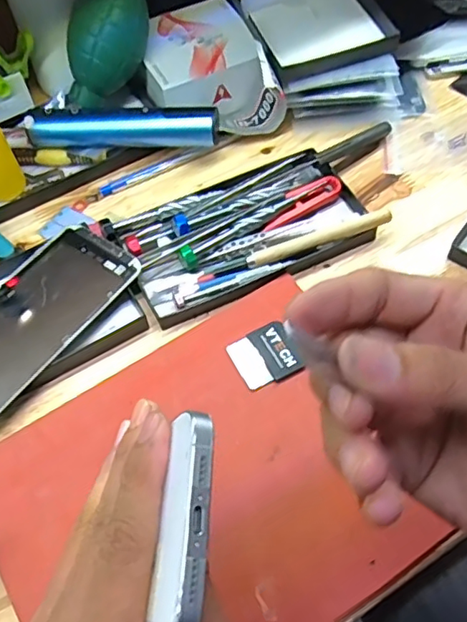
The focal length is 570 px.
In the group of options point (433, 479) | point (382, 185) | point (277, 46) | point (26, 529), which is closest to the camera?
point (433, 479)

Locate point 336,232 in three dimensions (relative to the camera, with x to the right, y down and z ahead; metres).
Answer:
(0.074, -0.056, 0.414)

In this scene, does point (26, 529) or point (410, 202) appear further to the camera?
point (410, 202)

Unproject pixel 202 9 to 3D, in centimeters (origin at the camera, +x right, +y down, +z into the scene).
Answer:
(-2.8, -27.5, 54.1)

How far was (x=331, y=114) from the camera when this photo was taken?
0.496 metres

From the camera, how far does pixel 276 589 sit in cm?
28.8

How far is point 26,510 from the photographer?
0.323m

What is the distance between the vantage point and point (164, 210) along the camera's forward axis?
1.431ft

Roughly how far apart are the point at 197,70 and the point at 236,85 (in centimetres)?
3.7

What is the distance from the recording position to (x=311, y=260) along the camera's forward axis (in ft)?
1.371

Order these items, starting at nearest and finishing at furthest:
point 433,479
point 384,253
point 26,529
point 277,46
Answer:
point 433,479, point 26,529, point 384,253, point 277,46

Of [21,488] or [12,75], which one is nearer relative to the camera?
[21,488]

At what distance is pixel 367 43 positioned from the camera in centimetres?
49.4

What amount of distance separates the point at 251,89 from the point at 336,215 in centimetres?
14.9

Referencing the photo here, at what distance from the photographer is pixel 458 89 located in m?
0.533

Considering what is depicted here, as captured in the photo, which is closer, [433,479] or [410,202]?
[433,479]

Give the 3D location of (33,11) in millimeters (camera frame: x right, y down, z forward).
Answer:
(-164, -246, 487)

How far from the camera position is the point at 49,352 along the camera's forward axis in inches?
14.53

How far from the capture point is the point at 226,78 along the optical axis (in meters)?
0.492

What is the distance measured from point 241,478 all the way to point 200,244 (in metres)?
0.180

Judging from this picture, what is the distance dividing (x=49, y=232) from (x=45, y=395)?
0.484 ft

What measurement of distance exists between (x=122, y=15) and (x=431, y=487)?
41.7cm

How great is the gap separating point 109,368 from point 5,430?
7.6cm
